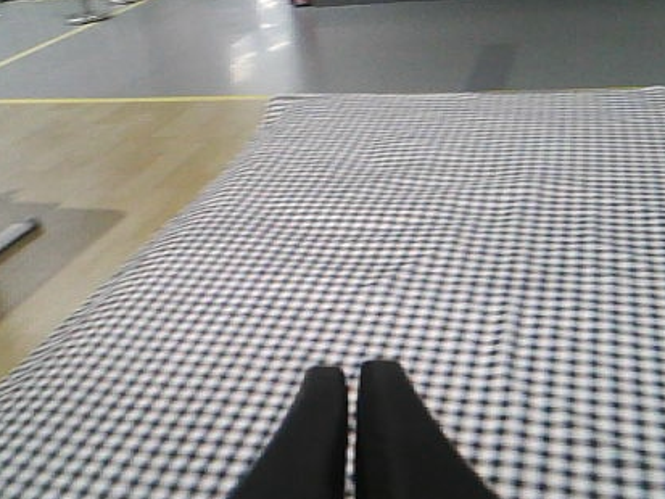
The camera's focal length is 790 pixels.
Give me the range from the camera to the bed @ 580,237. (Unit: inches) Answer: That's 41.8 in.
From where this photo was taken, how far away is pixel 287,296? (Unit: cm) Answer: The depth is 104.4 cm.
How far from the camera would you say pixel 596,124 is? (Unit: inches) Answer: I'd say 55.7 in.
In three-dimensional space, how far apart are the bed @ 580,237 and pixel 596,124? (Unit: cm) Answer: About 43.3 cm.
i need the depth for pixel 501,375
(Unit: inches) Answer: It's 32.7 in away.
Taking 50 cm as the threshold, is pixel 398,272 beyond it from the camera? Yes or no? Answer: yes
